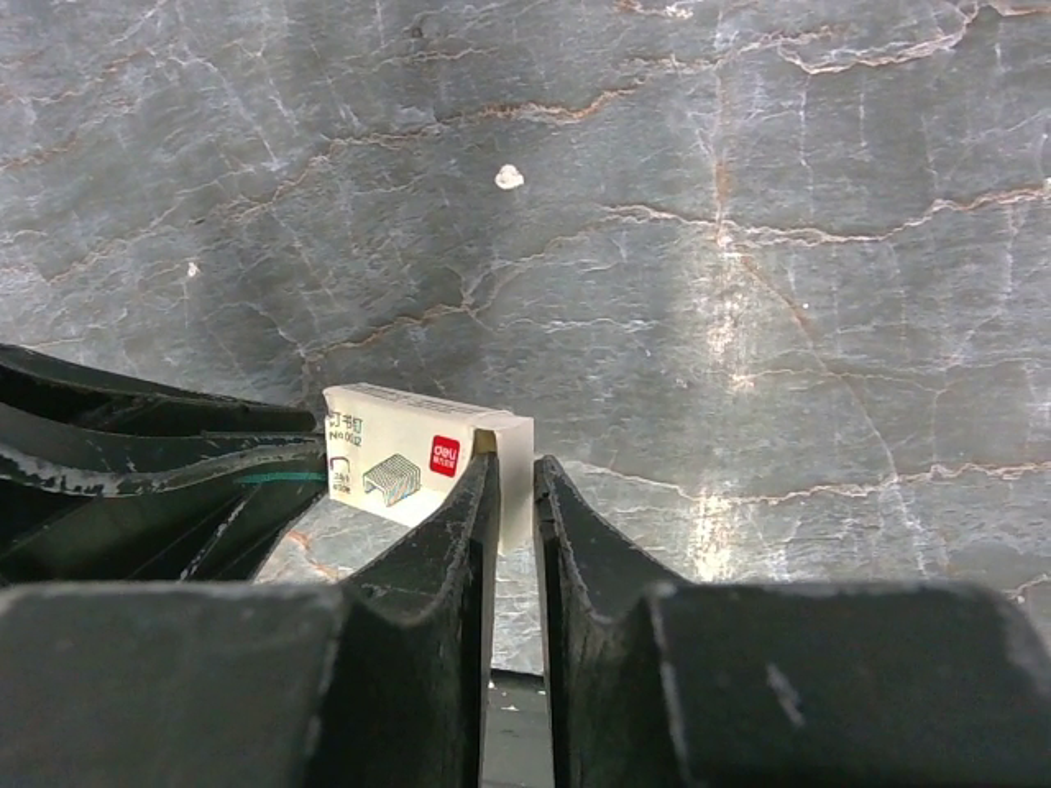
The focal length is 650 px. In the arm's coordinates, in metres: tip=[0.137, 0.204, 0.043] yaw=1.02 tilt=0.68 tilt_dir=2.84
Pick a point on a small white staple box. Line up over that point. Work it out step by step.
Small white staple box: at (411, 455)
Spot straight below the gripper: (513, 472)
Offset right in the image ~ -0.024 m
Offset up in the image ~ 0.003 m
Image right, in the arm's axes = (cos(yaw), sin(yaw)) = (cos(1.02), sin(1.02)) = (0.523, 0.852)
Image up, in the arm's axes = (-sin(yaw), cos(yaw)) = (-0.852, 0.523)
Move = offset right * image right + offset up * image up = -0.024 * (0.523, 0.852) + 0.003 * (-0.852, 0.523) = (-0.015, -0.019) m
Target = tip + move = (0.137, 0.204) + (-0.015, -0.019) = (0.122, 0.185) m
Length of the move = sqrt((-0.015)**2 + (-0.019)**2) = 0.024 m
Lined up already (within 0.02 m)? 0.024 >= 0.02, so no
